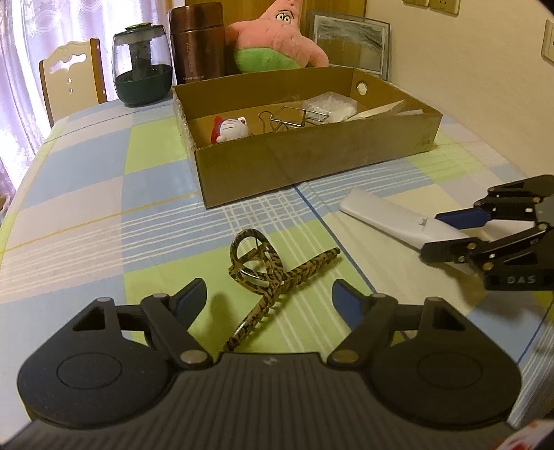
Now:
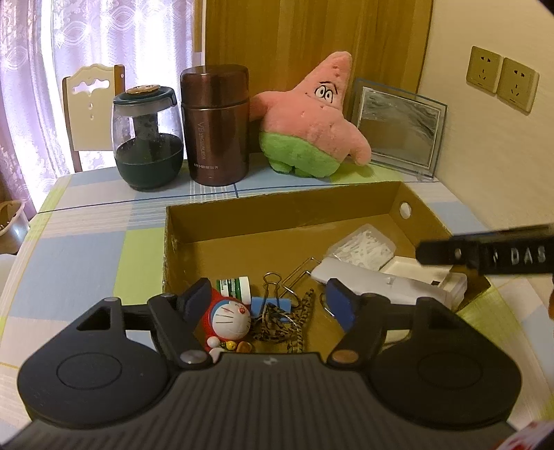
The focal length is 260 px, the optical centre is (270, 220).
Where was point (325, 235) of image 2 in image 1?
[298, 106]
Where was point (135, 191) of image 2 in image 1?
[133, 108]
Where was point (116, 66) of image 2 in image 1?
[92, 40]
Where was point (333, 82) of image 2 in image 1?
[289, 9]
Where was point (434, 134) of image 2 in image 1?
[381, 47]
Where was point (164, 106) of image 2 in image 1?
[157, 34]
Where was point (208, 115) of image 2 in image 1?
[193, 36]
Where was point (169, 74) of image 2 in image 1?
hidden
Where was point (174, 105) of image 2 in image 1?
[164, 34]
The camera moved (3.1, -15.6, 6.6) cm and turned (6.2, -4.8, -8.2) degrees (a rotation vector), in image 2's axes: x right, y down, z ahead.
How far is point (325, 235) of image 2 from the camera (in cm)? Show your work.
Same point in image 1: (298, 106)
Lens distortion: too large to triangulate
Depth by eye ≈ 35.0 cm
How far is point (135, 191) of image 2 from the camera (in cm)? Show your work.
Same point in image 1: (133, 108)
Lens distortion: too large to triangulate
Depth by eye ≈ 40.2 cm
